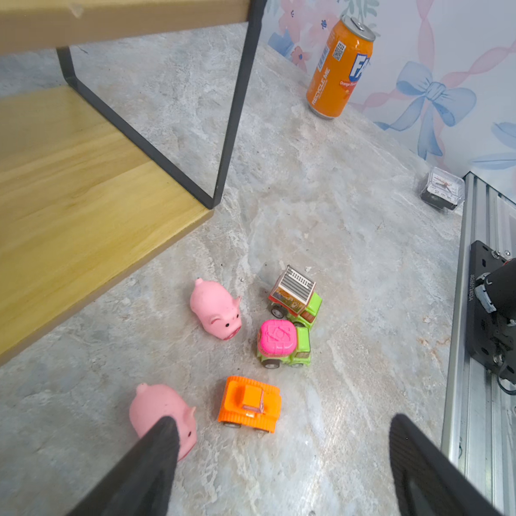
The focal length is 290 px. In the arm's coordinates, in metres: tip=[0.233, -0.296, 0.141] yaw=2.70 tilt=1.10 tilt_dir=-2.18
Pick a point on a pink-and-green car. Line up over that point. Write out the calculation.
Pink-and-green car: pixel (282, 342)
Spot straight below the gripper: (218, 456)
Gap right in the image ≈ 0.035 m
Gap up in the image ≈ 0.067 m
Image right, in the arm's axes = (cos(yaw), sin(yaw)) = (cos(2.70), sin(2.70)) = (-0.904, 0.427)
Image up, in the arm's axes = (-sin(yaw), cos(yaw)) = (-0.427, -0.904)
Move = gap right × image right + gap up × image up = 0.035 × (-0.904, 0.427) + 0.067 × (-0.427, -0.904) = (-0.060, -0.046) m
Target = tip + move = (0.233, -0.296) + (-0.060, -0.046) = (0.173, -0.342) m
Distance to move = √((-0.060)² + (-0.046)²) = 0.076 m
Lined up already (within 0.02 m)? 0.076 ≥ 0.02, so no
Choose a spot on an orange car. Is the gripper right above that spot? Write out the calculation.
Orange car: pixel (249, 402)
Spot straight below the gripper: (218, 456)
Gap right in the image ≈ 0.012 m
Gap up in the image ≈ 0.027 m
Image right, in the arm's axes = (cos(yaw), sin(yaw)) = (cos(2.70), sin(2.70)) = (-0.904, 0.427)
Image up, in the arm's axes = (-sin(yaw), cos(yaw)) = (-0.427, -0.904)
Move = gap right × image right + gap up × image up = 0.012 × (-0.904, 0.427) + 0.027 × (-0.427, -0.904) = (-0.022, -0.019) m
Target = tip + move = (0.233, -0.296) + (-0.022, -0.019) = (0.211, -0.315) m
Distance to move = √((-0.022)² + (-0.019)²) = 0.029 m
Lined up (within 0.02 m)? 0.029 ≥ 0.02, so no
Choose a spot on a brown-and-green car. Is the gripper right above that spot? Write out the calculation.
Brown-and-green car: pixel (295, 297)
Spot straight below the gripper: (218, 456)
Gap right in the image ≈ 0.045 m
Gap up in the image ≈ 0.104 m
Image right, in the arm's axes = (cos(yaw), sin(yaw)) = (cos(2.70), sin(2.70)) = (-0.904, 0.427)
Image up, in the arm's axes = (-sin(yaw), cos(yaw)) = (-0.427, -0.904)
Move = gap right × image right + gap up × image up = 0.045 × (-0.904, 0.427) + 0.104 × (-0.427, -0.904) = (-0.085, -0.075) m
Target = tip + move = (0.233, -0.296) + (-0.085, -0.075) = (0.148, -0.371) m
Distance to move = √((-0.085)² + (-0.075)²) = 0.113 m
Lined up (within 0.02 m)? 0.113 ≥ 0.02, so no
